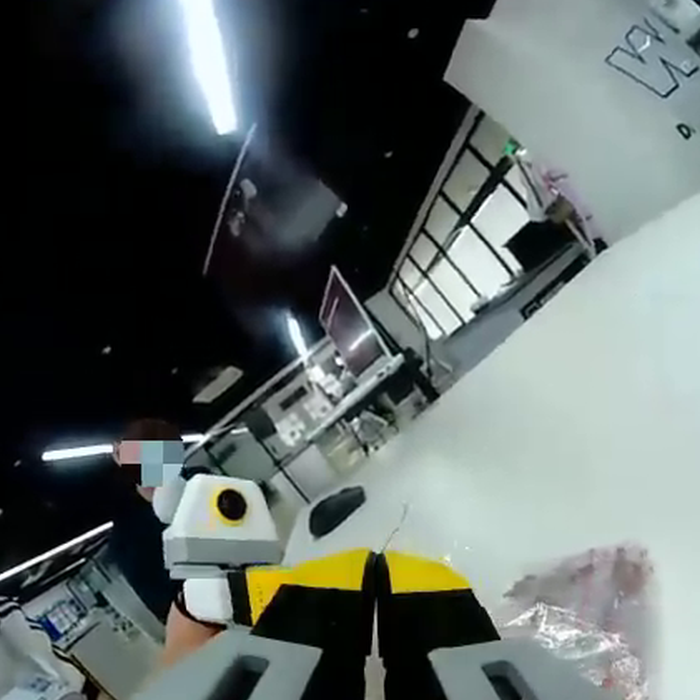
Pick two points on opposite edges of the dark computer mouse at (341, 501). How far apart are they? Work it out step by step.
Real size ~ 9.3 cm
Endpoints: (311, 529), (359, 487)
Size in the image = sqrt((359 - 311)**2 + (529 - 487)**2) = 64 px
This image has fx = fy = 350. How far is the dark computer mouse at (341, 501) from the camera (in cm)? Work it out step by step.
Depth = focal length * real size / size in the image = 350 * 9.3 / 64 = 50.9 cm
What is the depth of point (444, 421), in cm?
59.3
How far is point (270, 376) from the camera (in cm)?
532.6
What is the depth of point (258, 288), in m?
0.949
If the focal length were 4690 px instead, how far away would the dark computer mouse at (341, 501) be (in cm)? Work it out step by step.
Depth = focal length * real size / size in the image = 4690 * 9.3 / 64 = 681.5 cm
